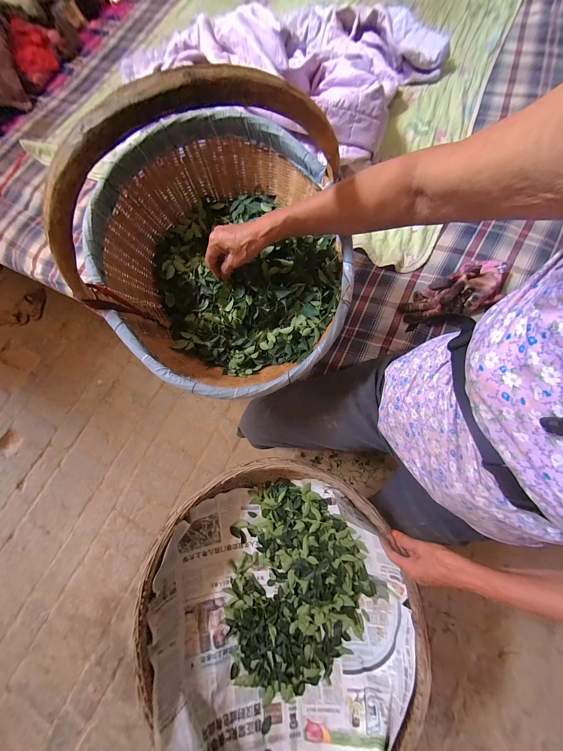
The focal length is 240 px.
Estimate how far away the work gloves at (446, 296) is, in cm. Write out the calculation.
Opposite edges: (405, 323), (508, 266)
True size ≈ 25.7 cm
Apparent size = √((508 - 405)² + (323 - 266)²) = 118 px
Distance = focal length × true size / apparent size = 240 × 25.7 / 118 = 52.3 cm
